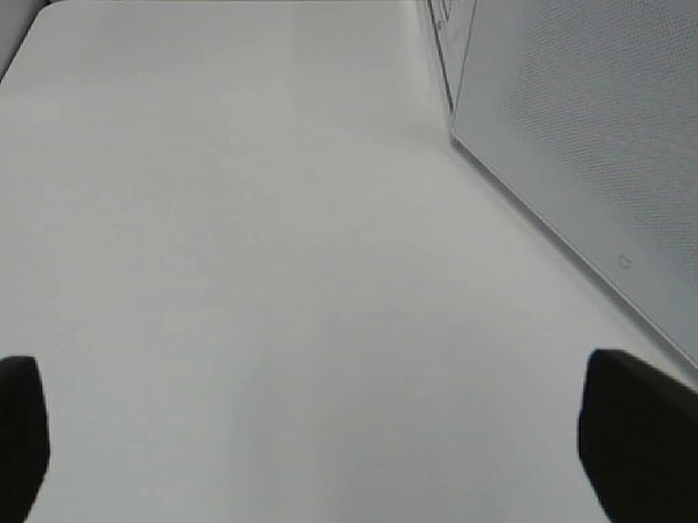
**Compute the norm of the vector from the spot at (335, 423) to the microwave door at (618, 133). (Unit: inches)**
8.7

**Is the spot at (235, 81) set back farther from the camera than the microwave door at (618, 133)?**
Yes.

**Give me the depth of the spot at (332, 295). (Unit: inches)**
16.9

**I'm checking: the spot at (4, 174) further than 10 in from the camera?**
Yes.

